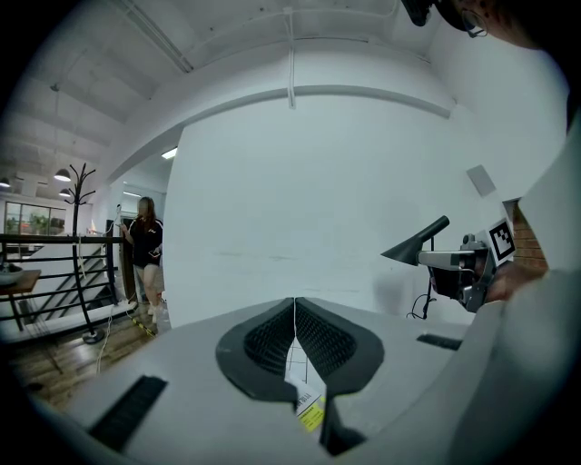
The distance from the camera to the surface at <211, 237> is 31.1 inches.
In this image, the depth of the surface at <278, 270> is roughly 27.7 inches.
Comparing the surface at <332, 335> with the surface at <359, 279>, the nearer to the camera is the surface at <332, 335>.
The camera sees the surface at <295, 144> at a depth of 28.2 inches.
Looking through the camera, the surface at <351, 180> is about 25.9 inches away.
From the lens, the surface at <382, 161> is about 24.8 inches away.
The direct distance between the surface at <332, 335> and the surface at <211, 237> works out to 35.2 inches.
